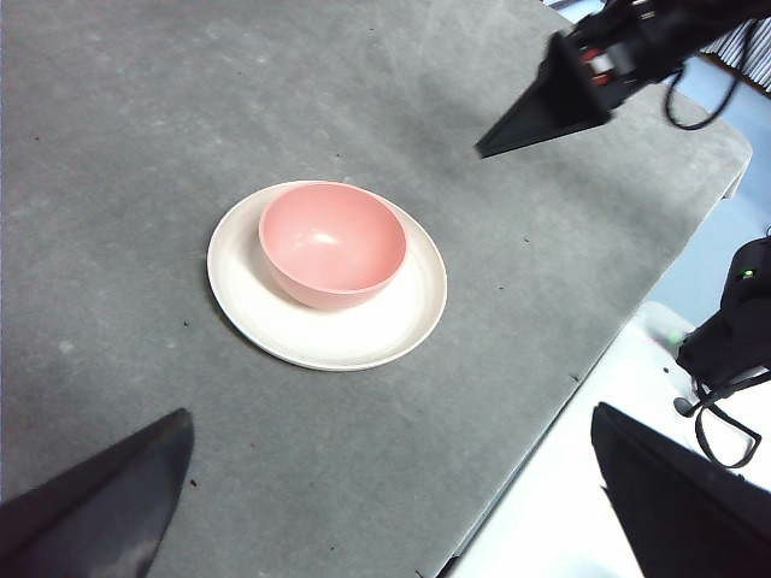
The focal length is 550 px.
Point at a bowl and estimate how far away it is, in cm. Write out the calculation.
Location: (331, 241)
Edges: (303, 183), (362, 301)
Apparent span = √((362 - 303)² + (301 - 183)²) = 132 px
Physical span ≈ 11.4 cm
Depth = focal length · physical span / apparent span = 550 · 11.4 / 132 = 47.5 cm
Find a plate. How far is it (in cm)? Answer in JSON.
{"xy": [363, 343], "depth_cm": 44.4}
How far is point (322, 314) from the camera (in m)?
0.453
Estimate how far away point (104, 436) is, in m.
0.358
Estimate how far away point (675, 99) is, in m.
0.858
